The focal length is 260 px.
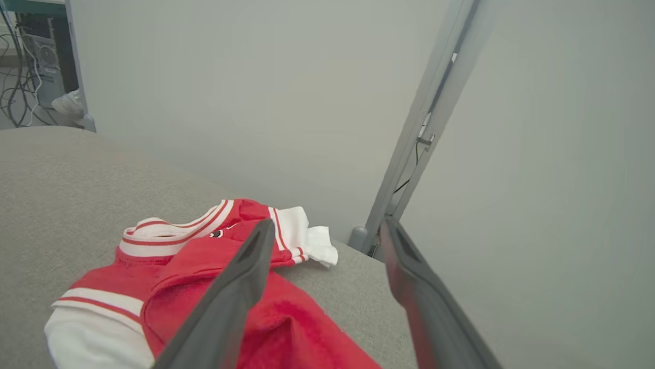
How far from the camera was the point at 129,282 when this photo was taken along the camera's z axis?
201 millimetres

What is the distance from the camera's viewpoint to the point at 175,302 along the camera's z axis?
0.172 meters

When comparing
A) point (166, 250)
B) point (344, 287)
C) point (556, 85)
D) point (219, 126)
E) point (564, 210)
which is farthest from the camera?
point (219, 126)

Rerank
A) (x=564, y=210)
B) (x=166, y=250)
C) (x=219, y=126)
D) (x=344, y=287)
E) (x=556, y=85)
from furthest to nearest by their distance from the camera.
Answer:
(x=219, y=126)
(x=564, y=210)
(x=556, y=85)
(x=344, y=287)
(x=166, y=250)

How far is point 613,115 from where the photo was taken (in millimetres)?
416

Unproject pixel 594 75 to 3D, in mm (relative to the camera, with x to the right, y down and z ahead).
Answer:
(420, -172, 411)

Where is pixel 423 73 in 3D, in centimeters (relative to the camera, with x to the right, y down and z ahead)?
(17.5, -20.3, 49.6)

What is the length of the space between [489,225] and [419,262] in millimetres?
564

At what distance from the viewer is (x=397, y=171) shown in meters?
0.581

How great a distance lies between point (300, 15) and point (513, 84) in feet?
1.348

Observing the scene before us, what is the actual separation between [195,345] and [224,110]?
693mm

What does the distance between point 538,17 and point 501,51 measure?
6.4 centimetres

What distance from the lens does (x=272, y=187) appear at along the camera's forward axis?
701 mm

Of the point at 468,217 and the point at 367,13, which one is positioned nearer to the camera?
the point at 367,13

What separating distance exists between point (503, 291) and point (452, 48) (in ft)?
1.722

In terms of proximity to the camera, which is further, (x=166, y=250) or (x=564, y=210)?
(x=564, y=210)

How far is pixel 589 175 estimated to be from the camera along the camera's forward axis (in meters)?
0.453

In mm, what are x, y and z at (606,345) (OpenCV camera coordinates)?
(618, 352, 527)

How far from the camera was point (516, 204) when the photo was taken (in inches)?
20.24

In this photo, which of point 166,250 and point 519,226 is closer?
point 166,250

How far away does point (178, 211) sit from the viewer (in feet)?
1.108

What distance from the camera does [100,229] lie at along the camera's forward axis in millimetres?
271

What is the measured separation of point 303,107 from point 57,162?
431mm
